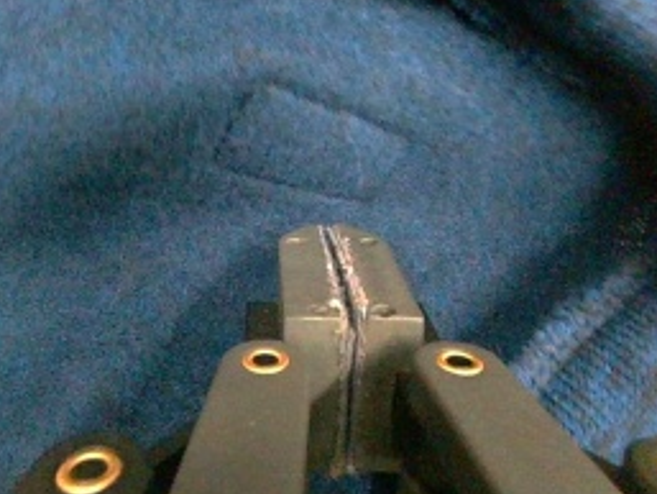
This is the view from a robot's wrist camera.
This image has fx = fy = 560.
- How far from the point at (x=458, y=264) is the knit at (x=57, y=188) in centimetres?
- 8.3 cm.
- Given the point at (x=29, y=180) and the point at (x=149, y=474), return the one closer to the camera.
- The point at (x=149, y=474).
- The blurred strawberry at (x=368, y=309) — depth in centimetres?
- No blurred strawberry in this image.
